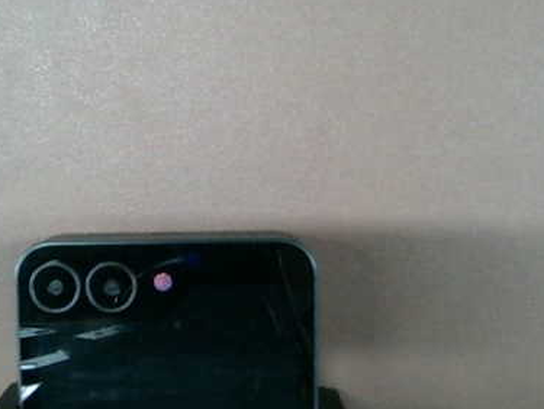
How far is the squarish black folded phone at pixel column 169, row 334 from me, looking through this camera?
approx. 5.2 in
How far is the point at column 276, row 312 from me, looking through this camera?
approx. 5.2 in
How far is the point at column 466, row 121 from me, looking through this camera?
approx. 5.9 in
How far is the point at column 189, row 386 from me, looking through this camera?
approx. 5.2 in
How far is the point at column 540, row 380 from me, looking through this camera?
approx. 6.2 in
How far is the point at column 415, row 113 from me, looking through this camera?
approx. 5.9 in
